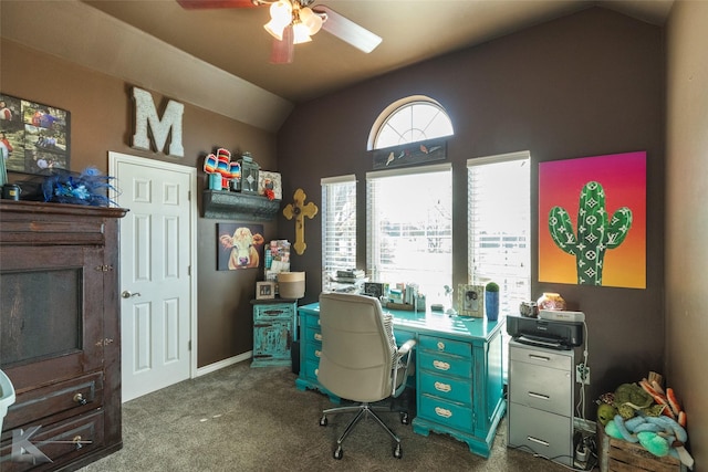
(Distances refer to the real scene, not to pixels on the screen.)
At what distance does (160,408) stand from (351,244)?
7.43 feet

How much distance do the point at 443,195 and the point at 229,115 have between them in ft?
8.30

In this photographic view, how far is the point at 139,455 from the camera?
2090 millimetres

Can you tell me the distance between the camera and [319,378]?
223 cm

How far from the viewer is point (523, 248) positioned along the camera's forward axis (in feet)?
8.50

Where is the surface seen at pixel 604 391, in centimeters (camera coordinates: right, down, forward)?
(176, 110, 226)

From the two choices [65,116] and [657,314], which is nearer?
[657,314]

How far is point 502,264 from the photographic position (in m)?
2.69

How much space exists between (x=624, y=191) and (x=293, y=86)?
10.3 feet

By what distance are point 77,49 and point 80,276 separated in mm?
1802

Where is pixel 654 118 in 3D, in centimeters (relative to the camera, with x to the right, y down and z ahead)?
(197, -77, 211)

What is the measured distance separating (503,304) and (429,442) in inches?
48.0

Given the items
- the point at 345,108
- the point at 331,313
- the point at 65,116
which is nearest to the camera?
the point at 331,313

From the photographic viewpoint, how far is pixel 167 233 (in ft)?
10.2

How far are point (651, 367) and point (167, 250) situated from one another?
3.97 m

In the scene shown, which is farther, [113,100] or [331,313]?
[113,100]

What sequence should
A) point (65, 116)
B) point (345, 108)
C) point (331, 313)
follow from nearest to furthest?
point (331, 313), point (65, 116), point (345, 108)

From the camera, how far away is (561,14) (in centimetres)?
238

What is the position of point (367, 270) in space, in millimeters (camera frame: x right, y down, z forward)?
(147, 366, 3418)

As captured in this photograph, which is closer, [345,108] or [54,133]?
[54,133]

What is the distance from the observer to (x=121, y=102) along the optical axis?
2.80 metres

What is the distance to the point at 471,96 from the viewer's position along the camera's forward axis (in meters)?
2.80

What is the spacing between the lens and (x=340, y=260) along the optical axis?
367 centimetres
